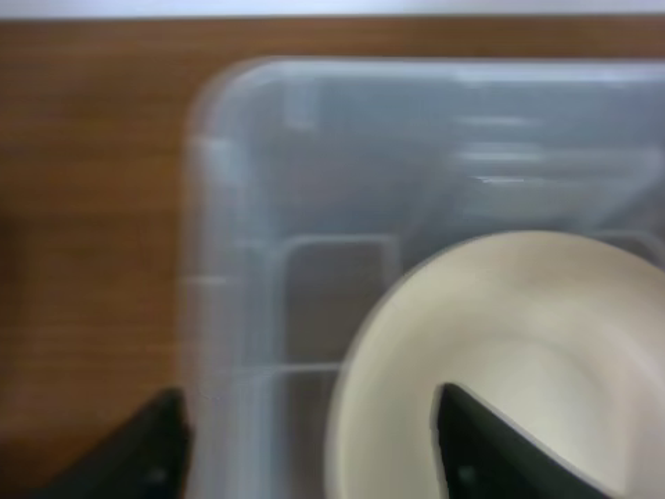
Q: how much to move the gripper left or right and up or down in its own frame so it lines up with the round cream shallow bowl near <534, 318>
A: Shift 10.7 cm to the right and 5.3 cm down.
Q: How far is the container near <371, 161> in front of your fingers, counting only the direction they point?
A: 11.9 cm.
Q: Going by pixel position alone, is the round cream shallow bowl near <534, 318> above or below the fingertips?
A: In the photo, the round cream shallow bowl near <534, 318> is above the fingertips.
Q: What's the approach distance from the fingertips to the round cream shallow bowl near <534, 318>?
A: 11.1 cm in the pointing direction.
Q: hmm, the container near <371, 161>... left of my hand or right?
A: For the container near <371, 161>, it's right.
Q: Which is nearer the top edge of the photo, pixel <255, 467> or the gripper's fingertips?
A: The gripper's fingertips are closer to the top edge than pixel <255, 467>.
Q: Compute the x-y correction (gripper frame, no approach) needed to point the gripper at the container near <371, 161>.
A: To line the gripper up with the container near <371, 161> in its own frame, it should move 2.4 cm to the right and 2.2 cm up.
